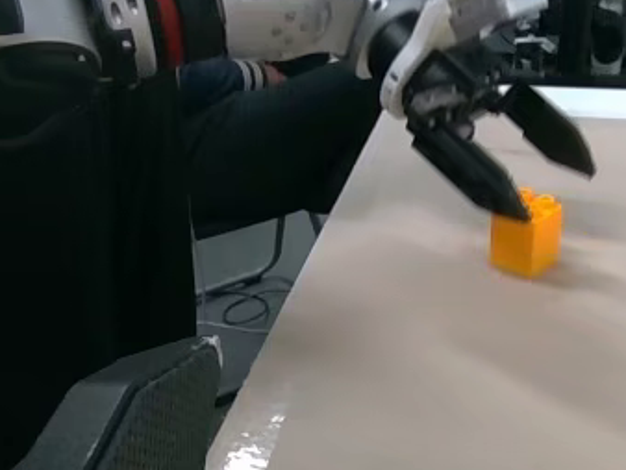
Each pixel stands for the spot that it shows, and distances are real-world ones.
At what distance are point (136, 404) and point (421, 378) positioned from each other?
273 mm

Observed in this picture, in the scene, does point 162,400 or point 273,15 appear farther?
point 273,15

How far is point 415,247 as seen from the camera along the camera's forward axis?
453 millimetres

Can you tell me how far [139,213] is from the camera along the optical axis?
818 mm

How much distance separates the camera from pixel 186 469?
87 mm

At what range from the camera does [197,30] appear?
0.41 meters

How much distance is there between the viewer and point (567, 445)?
28.6cm

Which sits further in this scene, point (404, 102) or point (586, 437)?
point (404, 102)

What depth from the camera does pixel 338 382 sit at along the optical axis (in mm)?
339

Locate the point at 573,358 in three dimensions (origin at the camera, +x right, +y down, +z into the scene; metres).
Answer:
(0.126, 0.060, 0.340)

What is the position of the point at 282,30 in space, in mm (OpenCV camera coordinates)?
(-16, -116, 429)

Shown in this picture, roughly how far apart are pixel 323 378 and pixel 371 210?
186 millimetres

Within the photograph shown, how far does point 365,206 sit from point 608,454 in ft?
0.87

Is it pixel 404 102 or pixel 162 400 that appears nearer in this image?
pixel 162 400

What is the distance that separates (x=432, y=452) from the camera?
0.29 meters

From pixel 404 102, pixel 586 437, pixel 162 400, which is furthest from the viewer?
pixel 404 102

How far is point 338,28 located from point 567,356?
9.09 inches

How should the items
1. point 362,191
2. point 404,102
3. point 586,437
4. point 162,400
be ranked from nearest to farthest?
1. point 162,400
2. point 586,437
3. point 404,102
4. point 362,191

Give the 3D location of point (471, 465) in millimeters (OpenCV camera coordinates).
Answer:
(63, 92, 281)

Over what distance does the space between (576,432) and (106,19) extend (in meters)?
0.31

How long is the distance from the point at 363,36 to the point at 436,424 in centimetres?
23.9

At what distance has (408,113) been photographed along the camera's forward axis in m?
0.40

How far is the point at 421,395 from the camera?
32.5 cm
